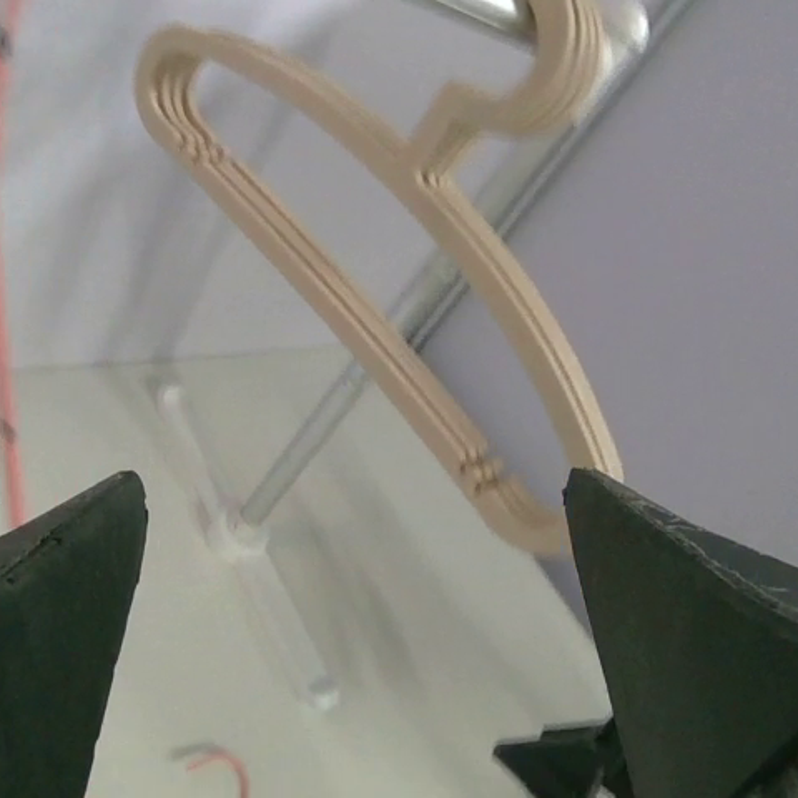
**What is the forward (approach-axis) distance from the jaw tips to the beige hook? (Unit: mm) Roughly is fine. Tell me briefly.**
About 267 mm along the axis.

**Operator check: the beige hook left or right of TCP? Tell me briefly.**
Hmm, right.

